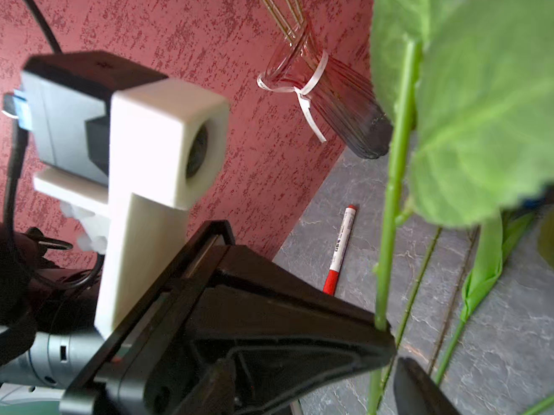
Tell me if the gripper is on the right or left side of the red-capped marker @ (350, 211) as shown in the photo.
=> left
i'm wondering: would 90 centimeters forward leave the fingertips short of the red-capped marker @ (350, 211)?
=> no
